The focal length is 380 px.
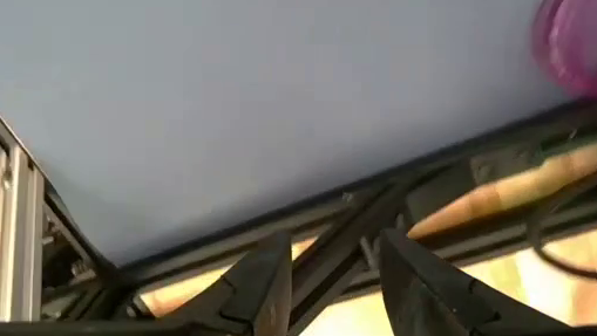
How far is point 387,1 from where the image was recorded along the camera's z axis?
0.191 metres

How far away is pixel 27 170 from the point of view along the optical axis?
9.74 inches

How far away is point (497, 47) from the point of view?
0.633 feet

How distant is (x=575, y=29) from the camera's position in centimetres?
18.4

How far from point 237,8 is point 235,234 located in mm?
133

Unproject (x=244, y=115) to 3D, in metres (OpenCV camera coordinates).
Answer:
(-0.031, -0.030, 0.223)

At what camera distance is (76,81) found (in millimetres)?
227

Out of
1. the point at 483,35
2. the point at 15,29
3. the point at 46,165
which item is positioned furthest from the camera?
the point at 46,165

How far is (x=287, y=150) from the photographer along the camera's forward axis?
0.229 metres

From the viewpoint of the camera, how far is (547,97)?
0.199 m

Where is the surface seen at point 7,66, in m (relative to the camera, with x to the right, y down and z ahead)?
(-0.174, -0.061, 0.228)

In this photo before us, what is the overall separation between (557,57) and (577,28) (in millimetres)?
15

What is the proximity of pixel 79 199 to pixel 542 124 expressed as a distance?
28.7 centimetres

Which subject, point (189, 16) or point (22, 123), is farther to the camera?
point (22, 123)

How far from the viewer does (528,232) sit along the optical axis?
0.207 m

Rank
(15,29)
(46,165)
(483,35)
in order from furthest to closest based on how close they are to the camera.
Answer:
(46,165)
(15,29)
(483,35)

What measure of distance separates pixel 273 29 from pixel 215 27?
3.2 cm

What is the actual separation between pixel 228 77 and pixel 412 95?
102 millimetres

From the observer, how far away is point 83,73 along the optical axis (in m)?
0.225

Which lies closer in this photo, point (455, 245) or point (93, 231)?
point (455, 245)

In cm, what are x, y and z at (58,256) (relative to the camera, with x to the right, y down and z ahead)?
(-17.6, 6.5, 27.5)

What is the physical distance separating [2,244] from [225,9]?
18.9 cm

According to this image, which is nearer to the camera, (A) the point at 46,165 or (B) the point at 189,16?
(B) the point at 189,16
